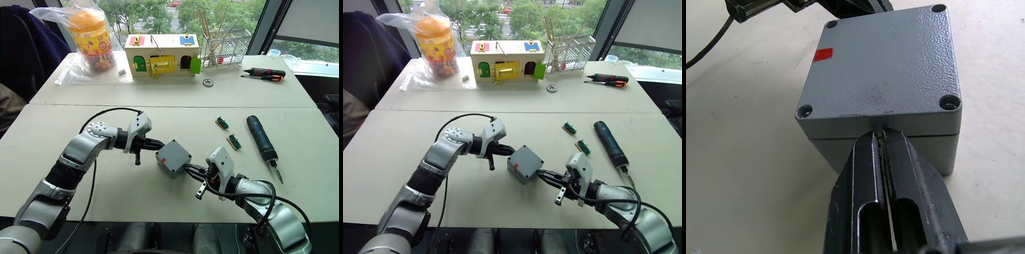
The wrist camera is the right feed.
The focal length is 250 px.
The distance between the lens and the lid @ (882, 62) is 11 cm.
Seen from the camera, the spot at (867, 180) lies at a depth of 7 cm.
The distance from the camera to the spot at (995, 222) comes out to 12 cm.
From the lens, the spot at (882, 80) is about 10 cm away.
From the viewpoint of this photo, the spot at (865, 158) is 9 cm away.
